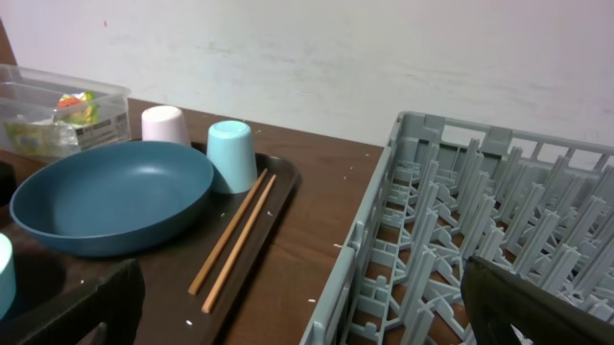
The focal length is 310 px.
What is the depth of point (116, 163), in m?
0.424
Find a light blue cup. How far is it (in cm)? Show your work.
Pixel: (231, 154)
Opposite edges: (226, 120), (235, 193)
Size in the image = sqrt((235 - 226)^2 + (193 - 120)^2) = 74 px
True size: about 10.0 cm
Depth = focal length * true size / size in the image = 310 * 10.0 / 74 = 41.9 cm
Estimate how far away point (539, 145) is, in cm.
44.6
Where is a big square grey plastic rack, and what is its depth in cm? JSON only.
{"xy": [465, 199], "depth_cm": 40.1}
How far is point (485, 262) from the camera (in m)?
0.088
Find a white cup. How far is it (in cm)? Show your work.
Pixel: (163, 121)
Opposite edges: (142, 121), (186, 127)
Size in the image = sqrt((186 - 142)^2 + (127 - 121)^2) = 44 px
True size: about 6.0 cm
Depth = focal length * true size / size in the image = 310 * 6.0 / 44 = 42.3 cm
